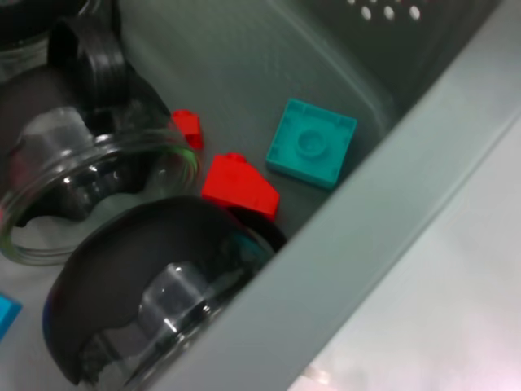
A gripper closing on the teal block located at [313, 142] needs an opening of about 32 millimeters.
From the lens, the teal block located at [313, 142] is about 221 millimeters away.
